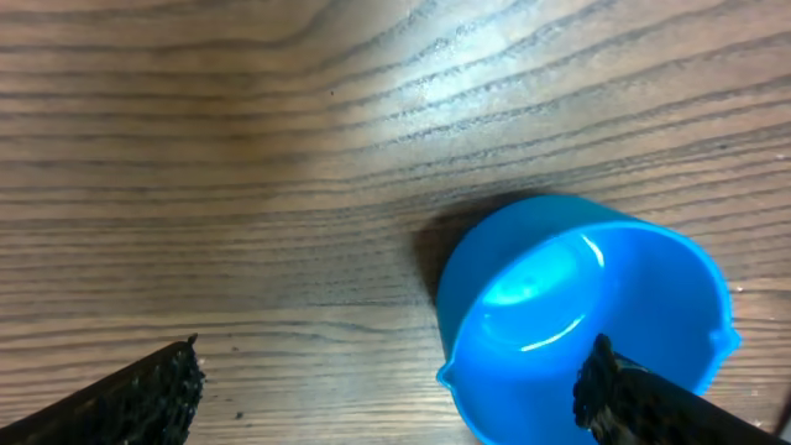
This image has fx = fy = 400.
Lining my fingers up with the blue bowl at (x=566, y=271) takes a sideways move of 2.7 inches to the right.
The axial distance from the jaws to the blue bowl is 2.6 inches.
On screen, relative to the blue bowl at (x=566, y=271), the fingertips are lower.
